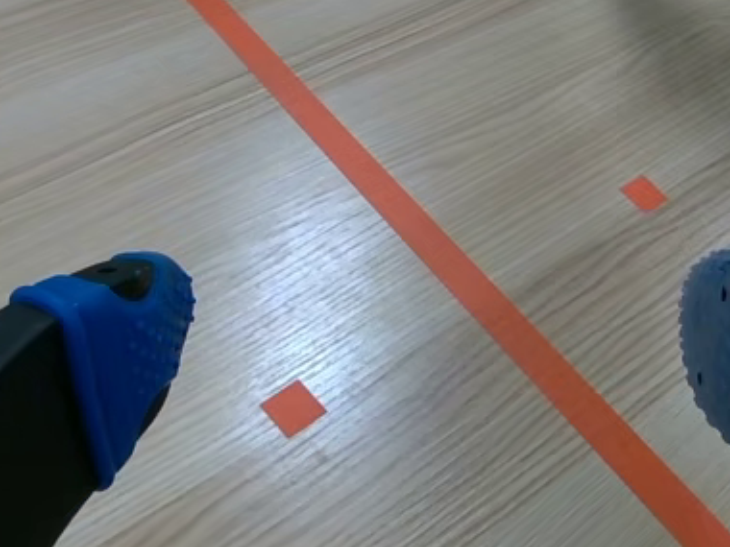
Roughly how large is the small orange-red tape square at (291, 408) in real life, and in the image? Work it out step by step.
True size ~ 2.0 cm
Opposite edges: (272, 423), (312, 393)
Size in pixels = sqrt((312 - 272)**2 + (423 - 393)**2) = 50 px
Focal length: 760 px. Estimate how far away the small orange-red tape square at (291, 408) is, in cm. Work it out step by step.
Depth = focal length * true size / size in pixels = 760 * 2.0 / 50 = 30.4 cm
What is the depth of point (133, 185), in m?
0.377
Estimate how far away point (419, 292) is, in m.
0.349
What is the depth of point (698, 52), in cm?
45.6
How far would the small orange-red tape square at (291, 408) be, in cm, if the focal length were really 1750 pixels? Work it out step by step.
Depth = focal length * true size / size in pixels = 1750 * 2.0 / 50 = 70.0 cm
